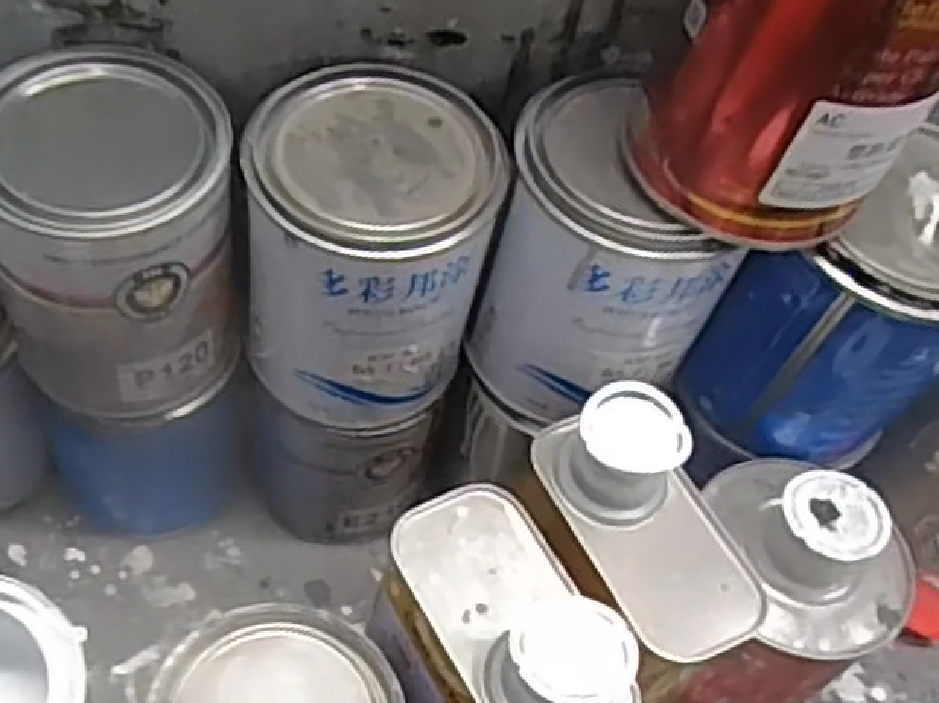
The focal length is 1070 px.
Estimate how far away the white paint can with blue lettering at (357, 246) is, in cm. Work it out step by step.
Endpoints: (373, 62), (373, 430)
Physical size ≈ 16.7 cm
Size in pixels = 430 − 62 = 368 px
Distance = focal length × physical size / size in pixels = 1070 × 16.7 / 368 = 48.6 cm
